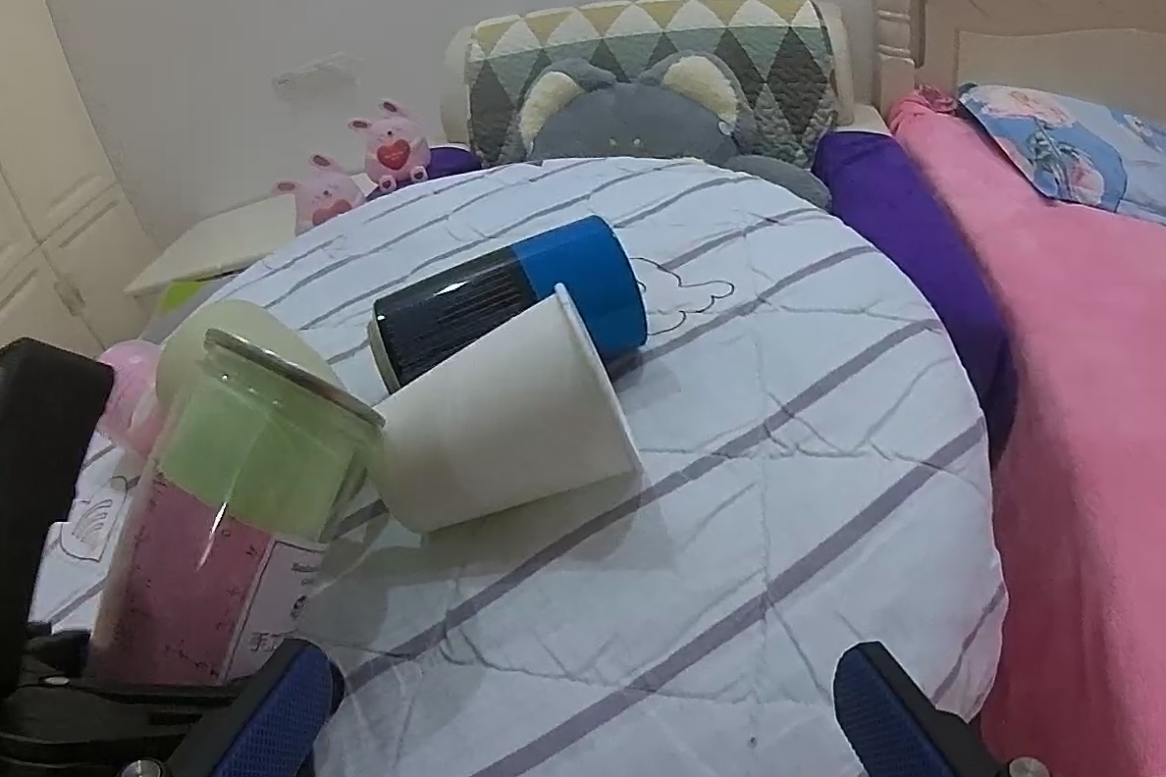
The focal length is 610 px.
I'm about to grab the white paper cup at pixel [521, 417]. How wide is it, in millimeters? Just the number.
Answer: 56
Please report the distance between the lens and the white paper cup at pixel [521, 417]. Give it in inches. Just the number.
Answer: 7.4
